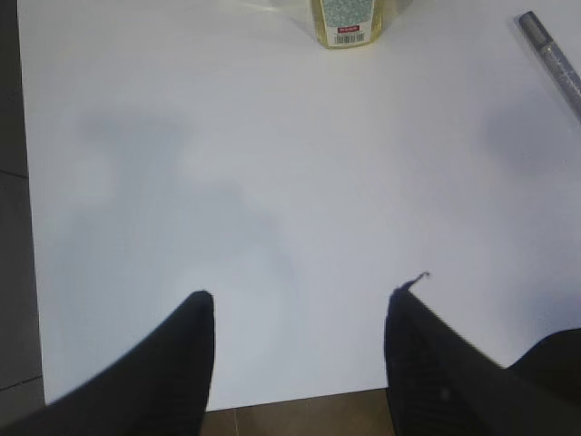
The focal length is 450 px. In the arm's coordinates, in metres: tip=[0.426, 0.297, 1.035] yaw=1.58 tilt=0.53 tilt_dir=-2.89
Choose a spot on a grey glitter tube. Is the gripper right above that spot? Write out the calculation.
Grey glitter tube: at (566, 76)
Spot straight below the gripper: (339, 286)
Error right in the picture ≈ 0.188 m
Error up in the picture ≈ 0.173 m
Picture right, in the arm's axes = (cos(yaw), sin(yaw)) = (cos(1.58), sin(1.58)) = (-0.009, 1.000)
Picture up, in the arm's axes = (-sin(yaw), cos(yaw)) = (-1.000, -0.009)
Move = error right × picture right + error up × picture up = 0.188 × (-0.009, 1.000) + 0.173 × (-1.000, -0.009) = (-0.175, 0.186) m
Goal = tip + move = (0.426, 0.297) + (-0.175, 0.186) = (0.251, 0.483) m
Distance to move = √((-0.175)² + 0.186²) = 0.255 m
Lined up (within 0.02 m)? 0.255 ≥ 0.02, so no
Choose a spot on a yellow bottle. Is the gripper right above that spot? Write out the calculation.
Yellow bottle: at (346, 23)
Spot straight below the gripper: (339, 286)
Error right in the picture ≈ 0.009 m
Error up in the picture ≈ 0.214 m
Picture right, in the arm's axes = (cos(yaw), sin(yaw)) = (cos(1.58), sin(1.58)) = (-0.009, 1.000)
Picture up, in the arm's axes = (-sin(yaw), cos(yaw)) = (-1.000, -0.009)
Move = error right × picture right + error up × picture up = 0.009 × (-0.009, 1.000) + 0.214 × (-1.000, -0.009) = (-0.214, 0.007) m
Goal = tip + move = (0.426, 0.297) + (-0.214, 0.007) = (0.212, 0.304) m
Distance to move = √((-0.214)² + 0.007²) = 0.214 m
Lined up (within 0.02 m)? 0.214 ≥ 0.02, so no
